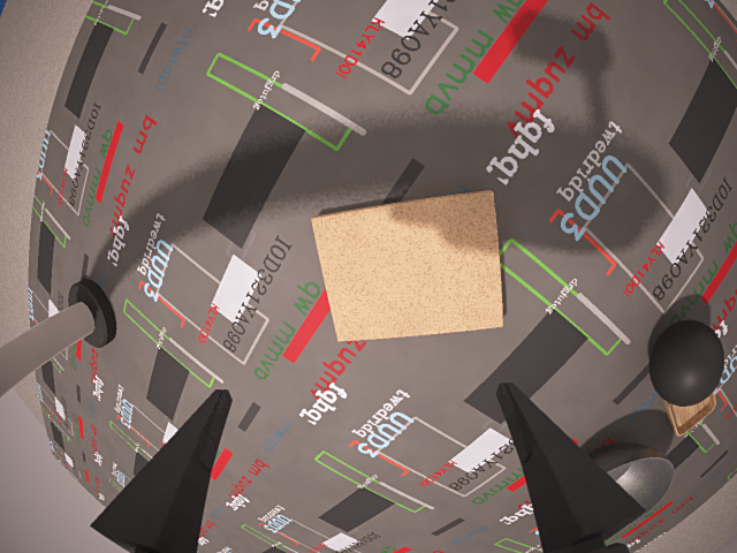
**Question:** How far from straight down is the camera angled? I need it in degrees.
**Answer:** 21

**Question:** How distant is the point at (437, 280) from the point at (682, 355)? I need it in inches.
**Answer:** 8.2

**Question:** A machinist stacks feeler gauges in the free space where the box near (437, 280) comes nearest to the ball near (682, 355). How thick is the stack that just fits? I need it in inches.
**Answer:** 5.6

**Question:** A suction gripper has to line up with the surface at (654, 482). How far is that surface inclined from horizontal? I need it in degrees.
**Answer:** 67

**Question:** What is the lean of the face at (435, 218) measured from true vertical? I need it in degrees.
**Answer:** 90

